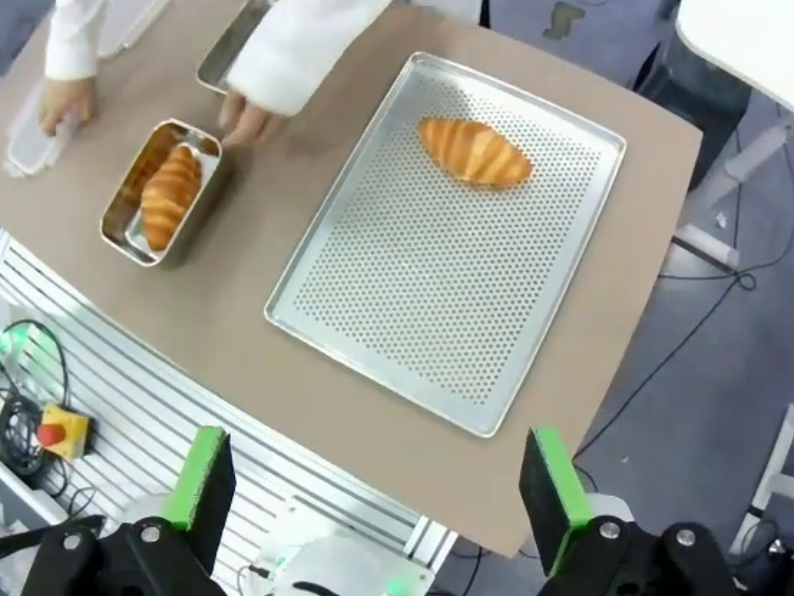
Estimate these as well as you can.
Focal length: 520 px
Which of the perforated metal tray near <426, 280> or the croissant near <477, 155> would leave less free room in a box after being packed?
The perforated metal tray.
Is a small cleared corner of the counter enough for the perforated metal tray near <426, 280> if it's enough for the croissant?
No.
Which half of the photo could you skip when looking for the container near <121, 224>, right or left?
Right.
